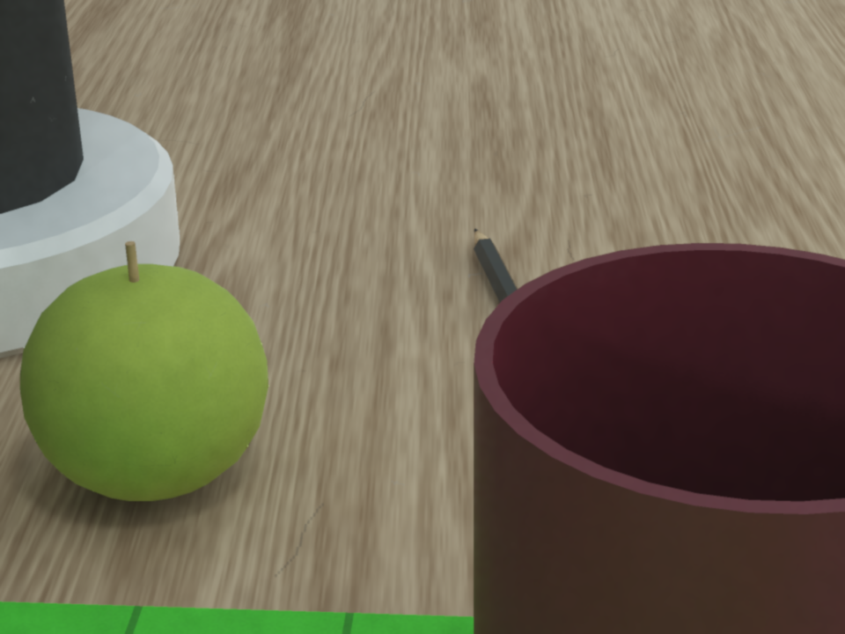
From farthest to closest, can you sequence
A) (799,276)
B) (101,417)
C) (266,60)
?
1. (266,60)
2. (101,417)
3. (799,276)

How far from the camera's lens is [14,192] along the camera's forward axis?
0.484m

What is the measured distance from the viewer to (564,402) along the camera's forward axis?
29.1cm

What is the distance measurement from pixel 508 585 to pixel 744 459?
77mm

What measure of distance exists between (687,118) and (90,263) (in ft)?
0.904

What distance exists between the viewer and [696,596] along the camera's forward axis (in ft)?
0.729

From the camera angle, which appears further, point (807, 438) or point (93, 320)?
point (93, 320)

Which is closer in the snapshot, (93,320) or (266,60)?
(93,320)

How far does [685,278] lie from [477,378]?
60 mm

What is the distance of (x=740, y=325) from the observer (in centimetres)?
29.3

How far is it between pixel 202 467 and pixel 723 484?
13.8cm

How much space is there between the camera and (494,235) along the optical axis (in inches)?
21.56

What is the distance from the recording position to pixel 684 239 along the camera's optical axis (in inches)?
21.34

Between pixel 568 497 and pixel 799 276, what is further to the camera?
pixel 799 276

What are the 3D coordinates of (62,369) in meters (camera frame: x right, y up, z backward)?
(-0.086, -0.013, -0.378)

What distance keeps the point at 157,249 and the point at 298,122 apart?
157 millimetres

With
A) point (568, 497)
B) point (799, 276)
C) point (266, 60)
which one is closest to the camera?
point (568, 497)

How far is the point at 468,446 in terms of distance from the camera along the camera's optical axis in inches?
16.87

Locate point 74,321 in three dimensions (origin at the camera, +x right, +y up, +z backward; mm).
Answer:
(-84, -1, -382)

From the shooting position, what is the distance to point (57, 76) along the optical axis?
488 mm

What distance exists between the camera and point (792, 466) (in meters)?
0.302

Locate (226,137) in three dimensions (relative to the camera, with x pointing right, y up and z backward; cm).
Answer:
(-7.8, 7.2, -63.3)

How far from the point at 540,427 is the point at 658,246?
3.9 centimetres
